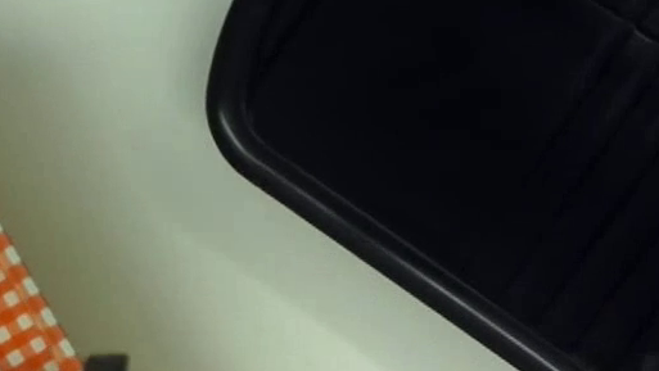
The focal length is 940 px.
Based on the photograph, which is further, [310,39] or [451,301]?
[310,39]

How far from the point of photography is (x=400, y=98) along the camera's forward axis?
38.5cm

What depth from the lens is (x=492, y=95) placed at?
1.272 feet

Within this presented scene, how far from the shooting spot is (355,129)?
38.2 cm

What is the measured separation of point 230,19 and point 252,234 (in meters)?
0.083

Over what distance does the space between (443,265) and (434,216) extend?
0.020m

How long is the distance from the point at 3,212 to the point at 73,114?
0.160 feet

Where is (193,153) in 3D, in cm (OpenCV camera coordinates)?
(-5.5, -1.3, 37.6)

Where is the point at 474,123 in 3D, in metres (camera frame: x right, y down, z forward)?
(0.056, -0.024, 0.386)

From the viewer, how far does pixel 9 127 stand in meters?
0.371

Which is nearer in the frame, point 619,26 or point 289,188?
point 289,188

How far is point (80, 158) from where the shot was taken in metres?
0.372

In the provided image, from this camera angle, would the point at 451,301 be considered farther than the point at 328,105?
No

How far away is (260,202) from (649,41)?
164 mm

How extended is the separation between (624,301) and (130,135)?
204 mm

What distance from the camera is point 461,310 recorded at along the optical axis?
34.8 cm

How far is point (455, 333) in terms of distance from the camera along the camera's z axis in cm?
37.5

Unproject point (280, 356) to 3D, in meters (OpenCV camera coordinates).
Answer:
(-0.019, 0.067, 0.368)

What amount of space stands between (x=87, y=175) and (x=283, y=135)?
0.080 m

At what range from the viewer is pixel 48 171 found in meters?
0.370

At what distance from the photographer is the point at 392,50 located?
0.387 m
